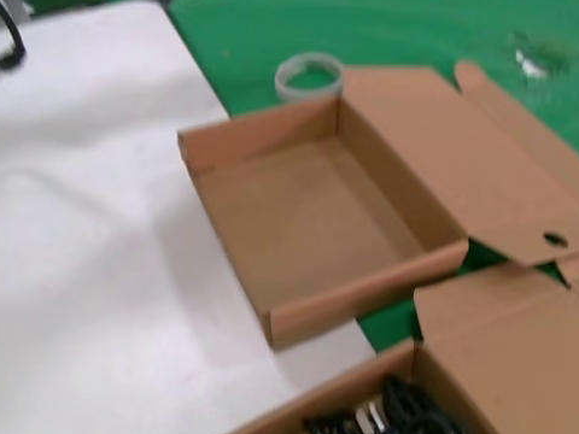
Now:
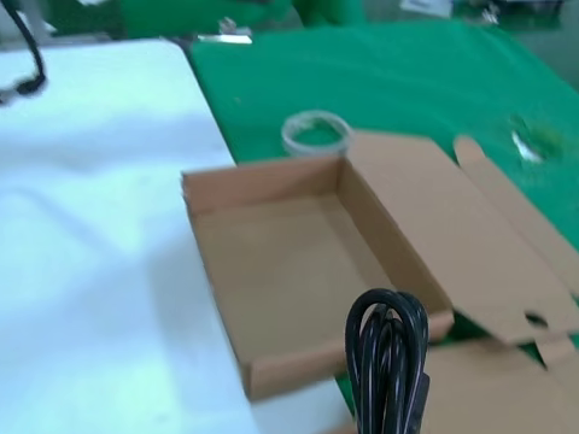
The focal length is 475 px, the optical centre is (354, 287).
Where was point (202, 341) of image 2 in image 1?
[219, 298]
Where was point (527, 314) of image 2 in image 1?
[546, 234]
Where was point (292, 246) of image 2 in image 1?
[298, 194]
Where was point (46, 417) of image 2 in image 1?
[79, 385]
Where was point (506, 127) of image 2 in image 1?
[508, 45]
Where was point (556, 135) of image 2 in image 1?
[563, 47]
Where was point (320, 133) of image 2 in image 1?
[313, 76]
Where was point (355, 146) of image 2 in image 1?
[351, 84]
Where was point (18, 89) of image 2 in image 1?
[0, 65]
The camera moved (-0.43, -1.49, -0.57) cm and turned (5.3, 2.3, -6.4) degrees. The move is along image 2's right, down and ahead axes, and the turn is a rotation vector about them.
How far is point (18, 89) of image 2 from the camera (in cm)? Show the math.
Same point in image 1: (0, 65)
Lens distortion: too large to triangulate
Depth by eye ~ 44.4 cm
